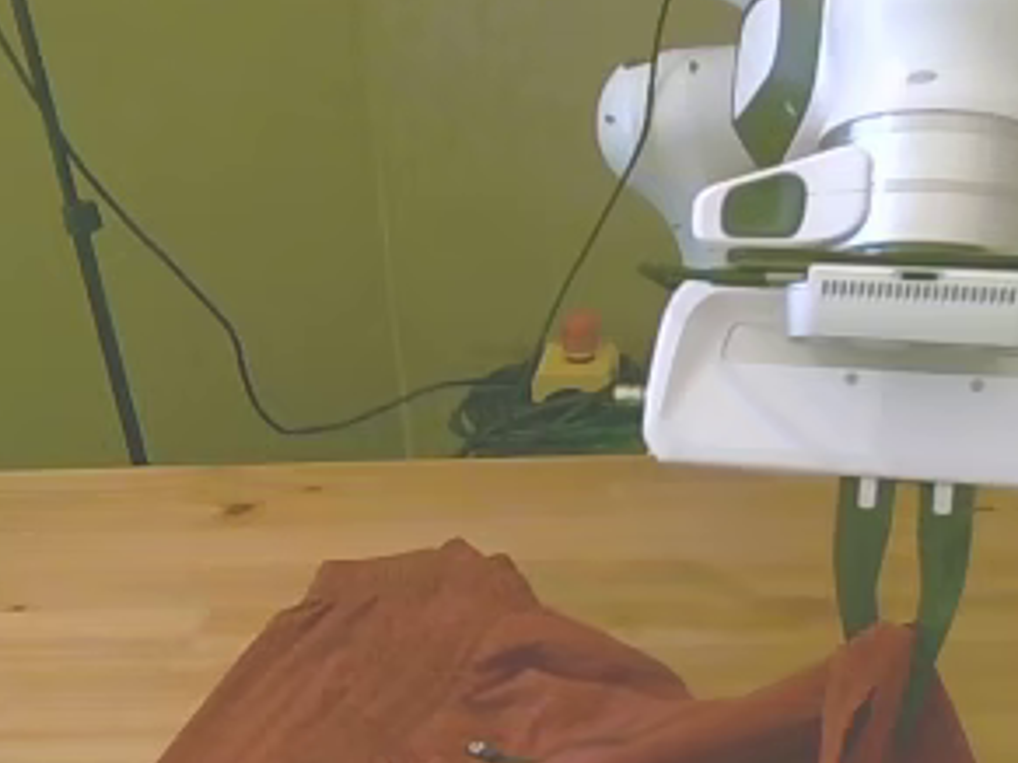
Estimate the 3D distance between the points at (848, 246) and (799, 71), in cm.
9.2
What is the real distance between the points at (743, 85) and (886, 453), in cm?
18.0
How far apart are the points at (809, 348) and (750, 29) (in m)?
0.15
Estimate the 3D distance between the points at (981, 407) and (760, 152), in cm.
16.1
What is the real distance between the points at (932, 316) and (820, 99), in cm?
10.3
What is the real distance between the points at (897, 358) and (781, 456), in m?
0.06
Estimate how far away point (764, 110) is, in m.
0.55
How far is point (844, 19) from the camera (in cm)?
49.6
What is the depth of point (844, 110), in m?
0.49
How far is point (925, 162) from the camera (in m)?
0.47
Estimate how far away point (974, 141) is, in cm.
46.7
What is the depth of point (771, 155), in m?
0.57
